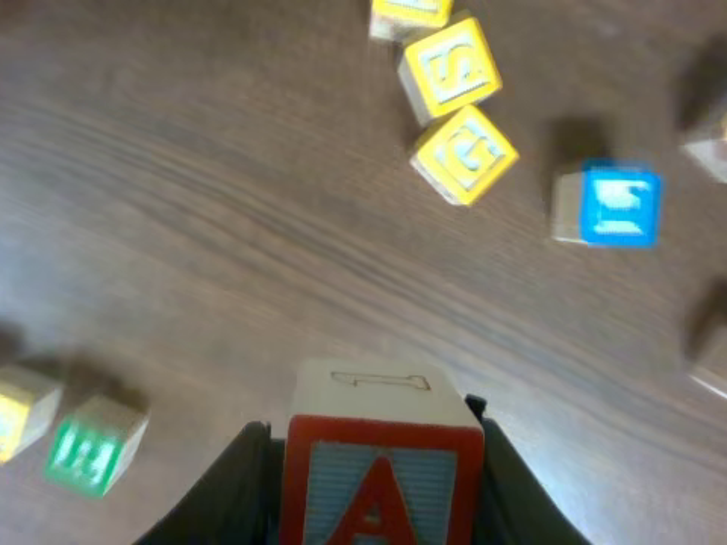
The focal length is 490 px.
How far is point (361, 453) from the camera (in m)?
0.078
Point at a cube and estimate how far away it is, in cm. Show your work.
Location: (464, 156)
Opposite edges: (433, 125), (492, 184)
Span in pixels = √((492 - 433)² + (184 - 125)²) = 83 px
Physical span ≈ 3.5 cm
Distance = focal length · physical span / span in pixels = 490 · 3.5 / 83 = 20.7 cm
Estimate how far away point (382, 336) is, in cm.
24.7
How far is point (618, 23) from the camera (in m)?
0.232
